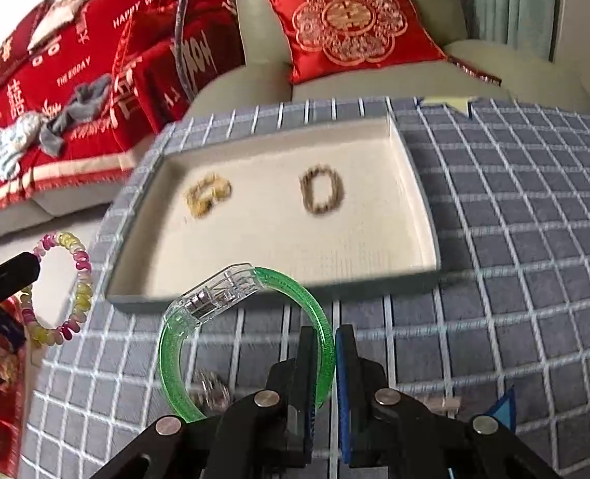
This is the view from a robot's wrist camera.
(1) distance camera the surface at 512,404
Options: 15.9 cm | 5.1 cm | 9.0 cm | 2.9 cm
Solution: 15.9 cm
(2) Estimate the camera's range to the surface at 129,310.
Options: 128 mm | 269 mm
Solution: 269 mm
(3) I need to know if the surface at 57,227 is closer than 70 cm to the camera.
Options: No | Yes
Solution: No
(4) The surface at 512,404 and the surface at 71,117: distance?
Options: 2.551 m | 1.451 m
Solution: 1.451 m
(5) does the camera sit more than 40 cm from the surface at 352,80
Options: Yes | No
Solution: Yes
